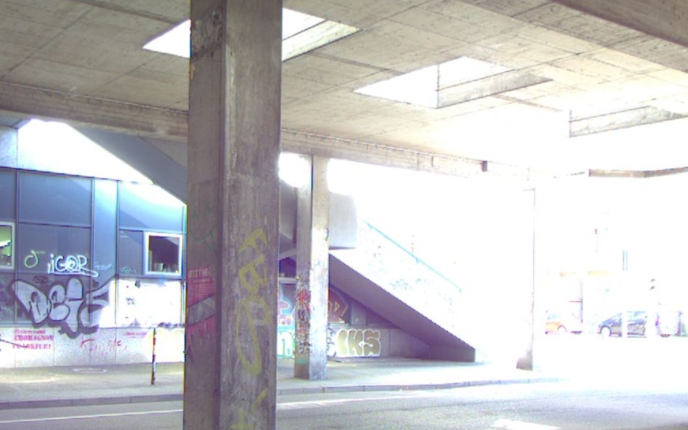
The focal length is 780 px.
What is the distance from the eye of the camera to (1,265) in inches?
604

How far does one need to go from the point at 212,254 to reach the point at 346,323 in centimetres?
1644

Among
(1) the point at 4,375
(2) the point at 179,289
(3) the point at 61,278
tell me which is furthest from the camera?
(3) the point at 61,278

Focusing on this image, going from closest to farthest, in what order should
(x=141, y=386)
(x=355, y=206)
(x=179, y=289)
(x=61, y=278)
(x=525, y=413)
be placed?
(x=179, y=289) < (x=525, y=413) < (x=141, y=386) < (x=61, y=278) < (x=355, y=206)

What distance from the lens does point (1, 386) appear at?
11778 millimetres

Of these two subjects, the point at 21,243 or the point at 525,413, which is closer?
the point at 525,413

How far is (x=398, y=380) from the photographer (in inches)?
628

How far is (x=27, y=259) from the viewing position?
51.5ft

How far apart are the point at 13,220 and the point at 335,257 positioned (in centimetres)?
759

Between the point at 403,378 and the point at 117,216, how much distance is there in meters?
7.19

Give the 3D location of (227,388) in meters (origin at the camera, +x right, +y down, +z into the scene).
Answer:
(-0.79, 1.12, 5.13)

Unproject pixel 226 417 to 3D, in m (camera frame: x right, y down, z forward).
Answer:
(-0.79, 1.30, 5.08)

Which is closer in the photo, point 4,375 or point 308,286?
point 4,375

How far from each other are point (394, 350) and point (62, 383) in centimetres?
1123

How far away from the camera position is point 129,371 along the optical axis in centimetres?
1468

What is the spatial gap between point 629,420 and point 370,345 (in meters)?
12.3

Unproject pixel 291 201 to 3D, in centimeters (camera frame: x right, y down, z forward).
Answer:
(-112, -25, 1645)

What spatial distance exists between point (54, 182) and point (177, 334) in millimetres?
12117

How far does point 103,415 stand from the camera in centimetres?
979

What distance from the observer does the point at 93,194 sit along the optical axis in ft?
55.2

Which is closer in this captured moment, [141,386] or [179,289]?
[179,289]

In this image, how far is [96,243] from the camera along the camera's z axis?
1676 cm

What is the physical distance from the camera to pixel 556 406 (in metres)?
11.9
